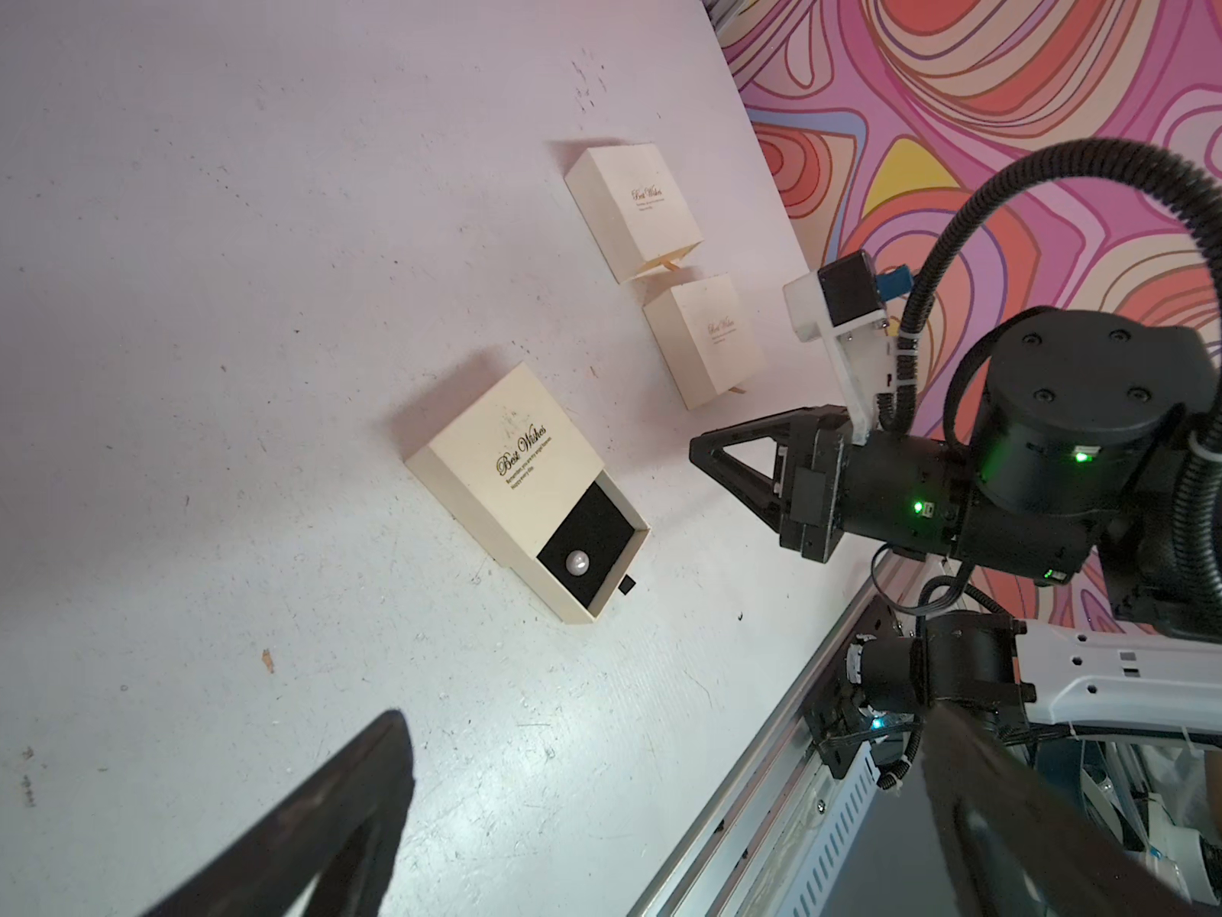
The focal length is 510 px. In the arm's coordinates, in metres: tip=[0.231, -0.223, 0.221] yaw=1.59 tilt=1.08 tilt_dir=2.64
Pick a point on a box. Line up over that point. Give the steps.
Box: pixel (512, 469)
Where the gripper would land: (359, 709)
Gap right in the image ≈ 0.044 m
Gap up in the image ≈ 0.110 m
Image right, in the arm's axes = (cos(yaw), sin(yaw)) = (cos(1.59), sin(1.59)) = (-0.019, 1.000)
Image up, in the arm's axes = (-sin(yaw), cos(yaw)) = (-1.000, -0.019)
Move = gap right × image right + gap up × image up = 0.044 × (-0.019, 1.000) + 0.110 × (-1.000, -0.019) = (-0.111, 0.042) m
New position = tip + move = (0.231, -0.223) + (-0.111, 0.042) = (0.120, -0.181) m
Distance to move = √((-0.111)² + 0.042²) = 0.119 m
Lined up before the move (within 0.02 m)? 0.119 ≥ 0.02, so no
